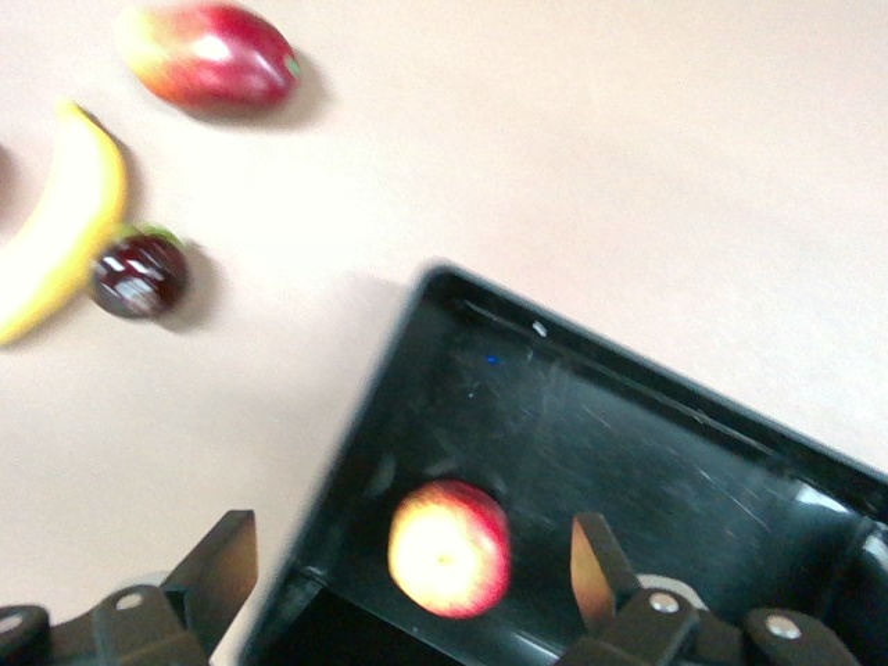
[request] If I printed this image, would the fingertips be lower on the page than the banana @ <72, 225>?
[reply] yes
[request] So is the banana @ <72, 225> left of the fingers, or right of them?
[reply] left
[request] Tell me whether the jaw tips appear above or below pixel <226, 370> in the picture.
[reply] below
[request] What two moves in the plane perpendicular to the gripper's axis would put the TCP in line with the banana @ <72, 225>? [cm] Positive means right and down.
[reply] (-25.7, -12.4)
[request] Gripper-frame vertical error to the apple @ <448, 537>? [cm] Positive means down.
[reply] 5.9
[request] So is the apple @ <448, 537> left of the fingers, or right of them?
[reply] right
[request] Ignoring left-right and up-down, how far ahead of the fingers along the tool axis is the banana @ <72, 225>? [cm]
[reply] 22.5
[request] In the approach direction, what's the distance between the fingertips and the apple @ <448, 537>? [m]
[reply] 0.128
